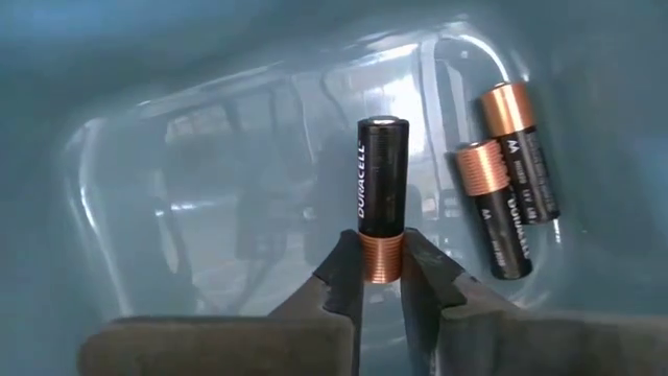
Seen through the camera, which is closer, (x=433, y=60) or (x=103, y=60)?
(x=103, y=60)

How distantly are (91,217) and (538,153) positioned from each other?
16.7 cm

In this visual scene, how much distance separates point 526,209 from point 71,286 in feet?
0.545

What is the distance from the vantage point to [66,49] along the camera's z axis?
9.2 centimetres

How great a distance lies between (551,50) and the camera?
105 mm

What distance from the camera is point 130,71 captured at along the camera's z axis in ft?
0.360

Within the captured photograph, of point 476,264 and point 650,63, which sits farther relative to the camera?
point 476,264

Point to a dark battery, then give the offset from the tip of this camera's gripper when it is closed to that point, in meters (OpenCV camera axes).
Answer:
(383, 198), offset (0.001, -0.017, -0.018)

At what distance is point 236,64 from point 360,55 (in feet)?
0.146

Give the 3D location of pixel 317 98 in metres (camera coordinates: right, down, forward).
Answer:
(-0.008, -0.034, 0.125)

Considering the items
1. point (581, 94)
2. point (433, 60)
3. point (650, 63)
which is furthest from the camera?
point (433, 60)

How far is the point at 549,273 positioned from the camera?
12.2 centimetres

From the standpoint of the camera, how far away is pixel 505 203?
0.371 feet

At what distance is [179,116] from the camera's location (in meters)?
0.128

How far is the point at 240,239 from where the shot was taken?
0.434 feet

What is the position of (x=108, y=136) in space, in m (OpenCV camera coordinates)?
(-0.090, -0.022, 0.130)

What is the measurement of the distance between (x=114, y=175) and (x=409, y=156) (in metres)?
0.115

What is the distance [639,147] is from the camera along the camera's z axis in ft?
0.287
